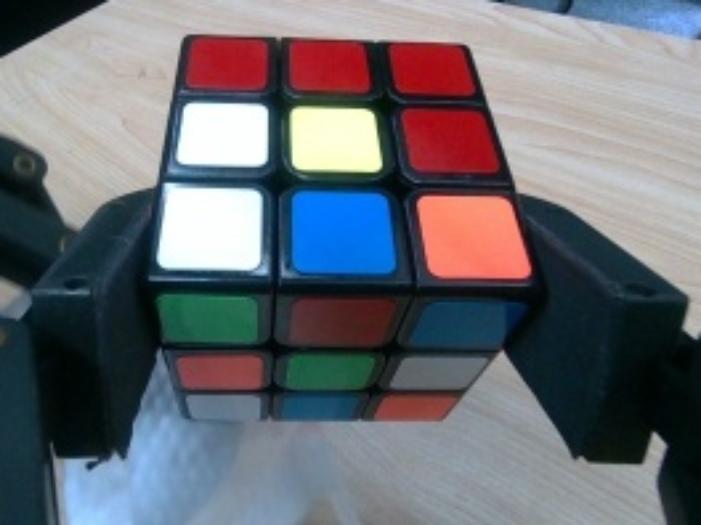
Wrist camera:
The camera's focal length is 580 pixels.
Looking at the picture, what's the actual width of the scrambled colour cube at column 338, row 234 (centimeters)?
It's about 5.1 centimeters across.

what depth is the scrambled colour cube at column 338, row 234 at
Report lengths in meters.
Maybe 0.076 meters.

